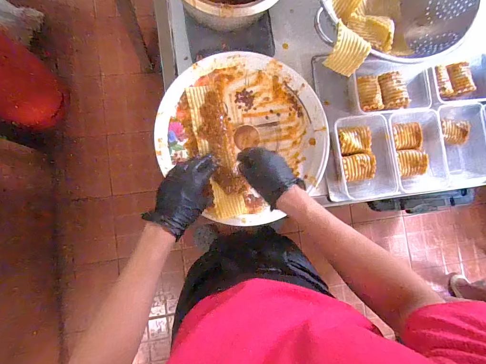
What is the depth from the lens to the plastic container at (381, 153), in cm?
59.2
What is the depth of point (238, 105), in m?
0.552
